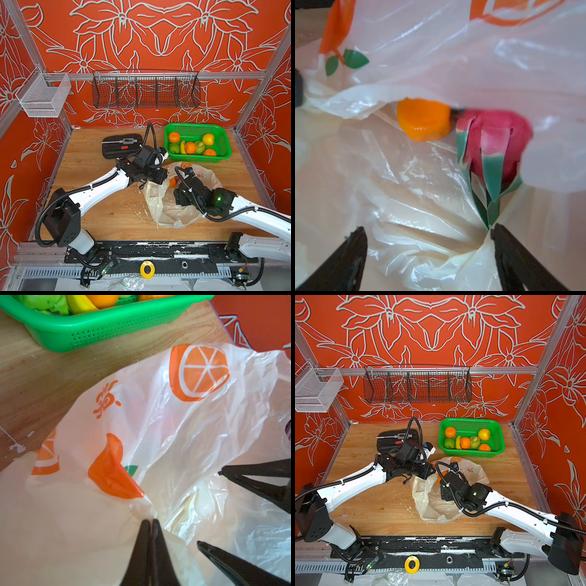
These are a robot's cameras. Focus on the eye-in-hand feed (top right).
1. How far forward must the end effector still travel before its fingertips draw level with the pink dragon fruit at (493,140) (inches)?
approx. 2.7 inches
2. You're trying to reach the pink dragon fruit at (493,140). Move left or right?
right
